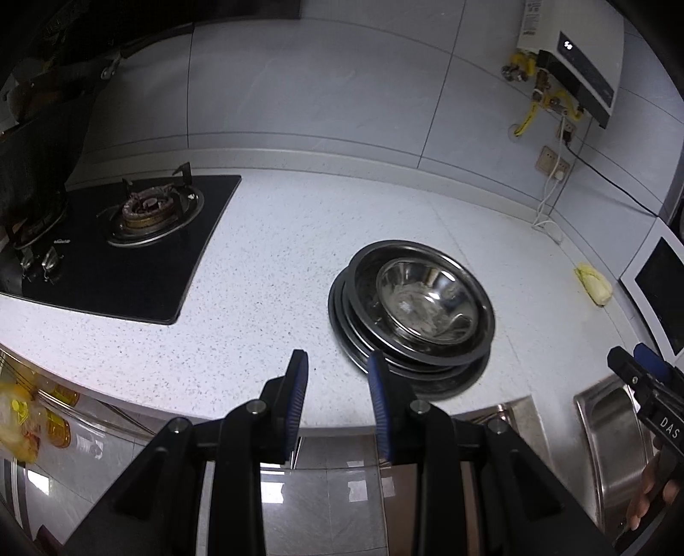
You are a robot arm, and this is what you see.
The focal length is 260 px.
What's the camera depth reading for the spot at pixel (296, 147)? 54.4 cm.
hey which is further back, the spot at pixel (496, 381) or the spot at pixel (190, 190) The spot at pixel (190, 190).
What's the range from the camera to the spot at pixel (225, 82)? 40.2 cm.
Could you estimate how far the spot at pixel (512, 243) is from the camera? 54.2 cm.
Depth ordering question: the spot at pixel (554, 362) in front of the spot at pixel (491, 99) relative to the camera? Yes.
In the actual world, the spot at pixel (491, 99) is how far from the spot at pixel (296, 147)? 51.3 cm.
